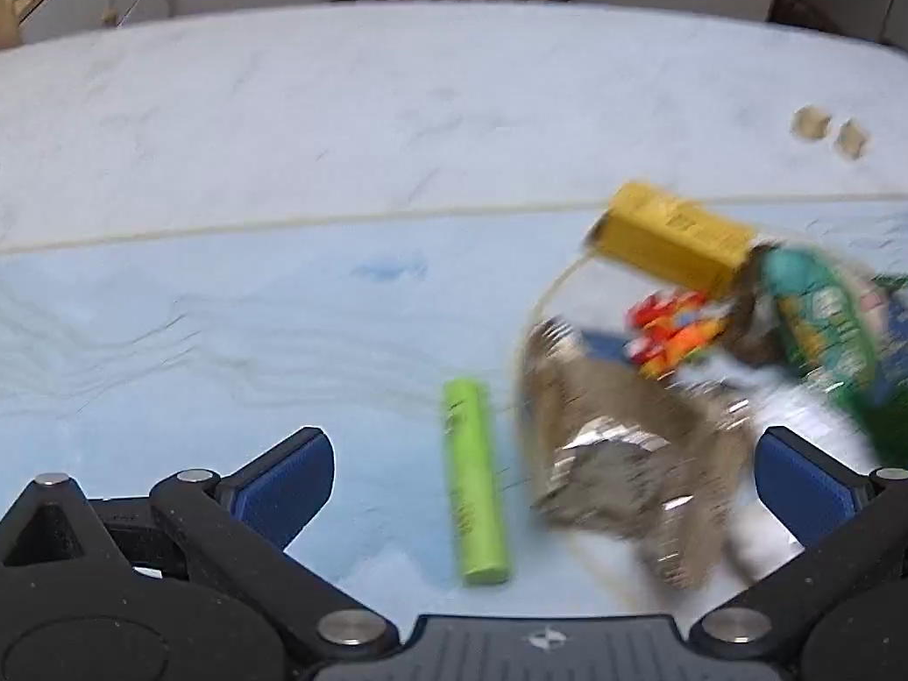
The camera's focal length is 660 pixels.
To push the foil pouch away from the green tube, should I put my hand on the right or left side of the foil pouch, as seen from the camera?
left
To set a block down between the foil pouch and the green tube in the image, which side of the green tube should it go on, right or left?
right
